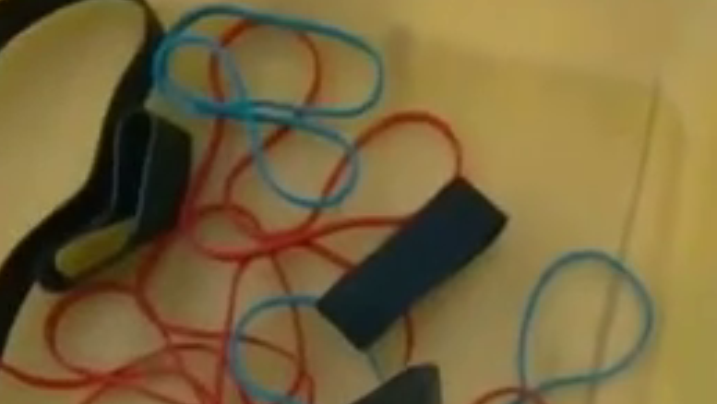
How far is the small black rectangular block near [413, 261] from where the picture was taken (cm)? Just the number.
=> 24.3
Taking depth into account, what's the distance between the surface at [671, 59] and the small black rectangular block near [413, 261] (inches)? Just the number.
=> 4.2
